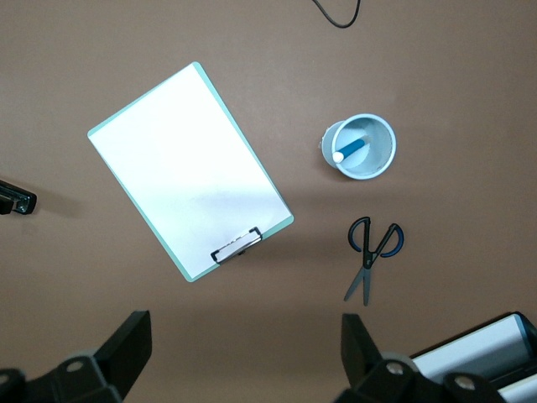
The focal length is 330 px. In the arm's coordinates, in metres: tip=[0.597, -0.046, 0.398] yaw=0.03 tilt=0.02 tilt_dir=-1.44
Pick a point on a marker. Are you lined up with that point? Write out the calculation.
Marker: pixel (352, 151)
Spot straight below the gripper: (261, 206)
Offset right in the image ≈ 0.148 m
Offset up in the image ≈ 0.092 m
Image right, in the arm's axes = (cos(yaw), sin(yaw)) = (cos(0.03), sin(0.03)) = (1.000, 0.030)
Image up, in the arm's axes = (-sin(yaw), cos(yaw)) = (-0.030, 1.000)
Move = offset right × image right + offset up × image up = 0.148 × (1.000, 0.030) + 0.092 × (-0.030, 1.000) = (0.145, 0.096) m
Goal = tip + move = (0.597, -0.046) + (0.145, 0.096) = (0.742, 0.050) m
Distance to move = √(0.145² + 0.096²) = 0.174 m
Lined up (within 0.02 m)? 0.174 ≥ 0.02, so no
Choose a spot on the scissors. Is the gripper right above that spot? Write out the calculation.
Scissors: pixel (367, 259)
Spot straight below the gripper: (261, 206)
Offset right in the image ≈ 0.186 m
Offset up in the image ≈ -0.098 m
Image right, in the arm's axes = (cos(yaw), sin(yaw)) = (cos(0.03), sin(0.03)) = (1.000, 0.030)
Image up, in the arm's axes = (-sin(yaw), cos(yaw)) = (-0.030, 1.000)
Move = offset right × image right + offset up × image up = 0.186 × (1.000, 0.030) + (-0.098) × (-0.030, 1.000) = (0.189, -0.092) m
Goal = tip + move = (0.597, -0.046) + (0.189, -0.092) = (0.786, -0.138) m
Distance to move = √(0.189² + (-0.092)²) = 0.210 m
Lined up (within 0.02 m)? 0.210 ≥ 0.02, so no
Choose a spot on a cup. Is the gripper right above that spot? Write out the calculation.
Cup: pixel (391, 156)
Spot straight below the gripper: (261, 206)
Offset right in the image ≈ 0.185 m
Offset up in the image ≈ 0.083 m
Image right, in the arm's axes = (cos(yaw), sin(yaw)) = (cos(0.03), sin(0.03)) = (1.000, 0.030)
Image up, in the arm's axes = (-sin(yaw), cos(yaw)) = (-0.030, 1.000)
Move = offset right × image right + offset up × image up = 0.185 × (1.000, 0.030) + 0.083 × (-0.030, 1.000) = (0.183, 0.089) m
Goal = tip + move = (0.597, -0.046) + (0.183, 0.089) = (0.780, 0.043) m
Distance to move = √(0.183² + 0.089²) = 0.203 m
Lined up (within 0.02 m)? 0.203 ≥ 0.02, so no
